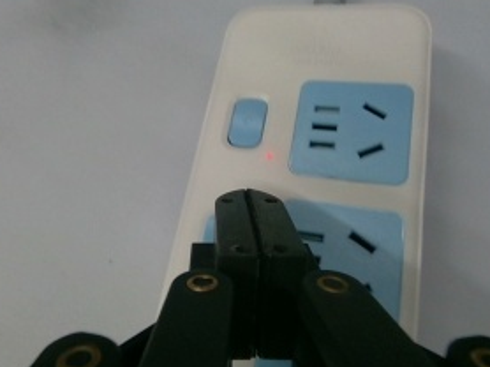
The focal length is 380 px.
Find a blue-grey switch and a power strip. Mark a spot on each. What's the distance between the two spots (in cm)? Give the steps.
Blue-grey switch: pixel (249, 122), depth ≈ 12.7 cm
Power strip: pixel (325, 87), depth ≈ 12.4 cm
Gap across the image ≈ 2.7 cm
Depth gap = 12.7 - 12.4 = 0.3 cm
Straight-line distance = √(gap across the image² + depth gap²) = √(2.7² + 0.3²) = 2.7 cm
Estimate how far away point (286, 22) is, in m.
0.14
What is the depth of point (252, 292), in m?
0.07
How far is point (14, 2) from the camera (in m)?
0.22
